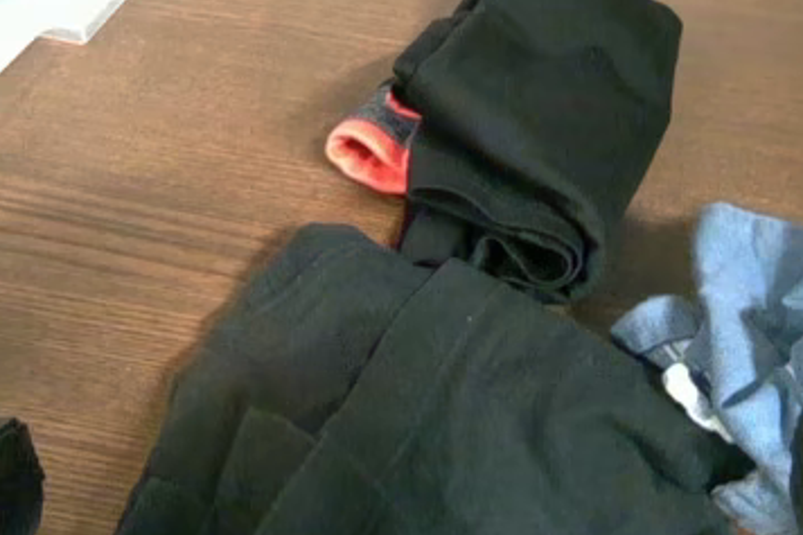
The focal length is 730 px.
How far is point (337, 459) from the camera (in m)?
0.209
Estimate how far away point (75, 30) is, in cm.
37.7
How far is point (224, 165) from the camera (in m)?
0.324
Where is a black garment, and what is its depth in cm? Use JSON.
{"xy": [537, 77], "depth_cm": 29.8}
